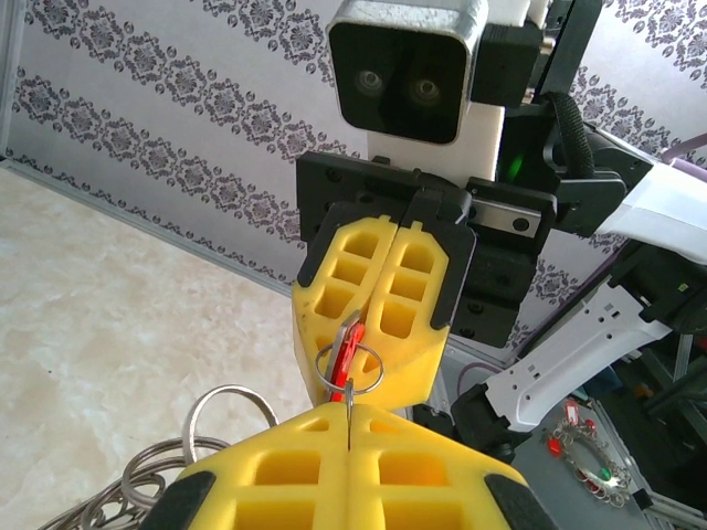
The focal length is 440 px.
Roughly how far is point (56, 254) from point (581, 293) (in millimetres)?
851

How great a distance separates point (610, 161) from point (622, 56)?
1.563ft

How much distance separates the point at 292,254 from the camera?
2.561 feet

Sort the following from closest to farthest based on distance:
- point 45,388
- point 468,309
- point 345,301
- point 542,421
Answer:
point 345,301, point 468,309, point 45,388, point 542,421

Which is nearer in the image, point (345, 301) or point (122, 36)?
point (345, 301)

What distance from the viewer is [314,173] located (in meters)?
0.177

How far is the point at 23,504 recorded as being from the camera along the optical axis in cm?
34.0

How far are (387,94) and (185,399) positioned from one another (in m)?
0.442

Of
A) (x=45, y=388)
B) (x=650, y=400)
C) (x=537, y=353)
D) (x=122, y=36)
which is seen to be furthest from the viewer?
(x=650, y=400)

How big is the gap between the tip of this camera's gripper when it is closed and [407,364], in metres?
0.037

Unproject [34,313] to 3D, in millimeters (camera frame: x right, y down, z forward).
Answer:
(-335, 48, 463)

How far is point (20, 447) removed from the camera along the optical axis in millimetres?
366

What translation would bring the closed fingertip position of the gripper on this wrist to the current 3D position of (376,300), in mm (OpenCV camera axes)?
(9, -24, 42)

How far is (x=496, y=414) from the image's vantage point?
515mm

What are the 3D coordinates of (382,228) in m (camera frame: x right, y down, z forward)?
(0.013, -0.014, 0.151)

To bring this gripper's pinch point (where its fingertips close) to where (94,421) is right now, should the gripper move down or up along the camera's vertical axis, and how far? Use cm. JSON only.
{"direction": "down", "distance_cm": 11.2}

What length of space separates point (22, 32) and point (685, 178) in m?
0.782

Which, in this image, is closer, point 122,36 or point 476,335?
point 476,335

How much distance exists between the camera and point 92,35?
58.9 cm

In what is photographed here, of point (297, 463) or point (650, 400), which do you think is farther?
point (650, 400)

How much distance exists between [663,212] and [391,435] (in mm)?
322

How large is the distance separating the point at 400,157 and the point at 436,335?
8.3 centimetres

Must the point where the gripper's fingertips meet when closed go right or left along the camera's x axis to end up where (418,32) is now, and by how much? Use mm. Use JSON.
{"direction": "right", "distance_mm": 18}

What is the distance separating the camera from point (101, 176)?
2.301 ft

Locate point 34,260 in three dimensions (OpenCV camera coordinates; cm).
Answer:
(-37.1, -1.0, 51.2)

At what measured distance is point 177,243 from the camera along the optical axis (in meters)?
0.687

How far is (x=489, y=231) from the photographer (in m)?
0.176
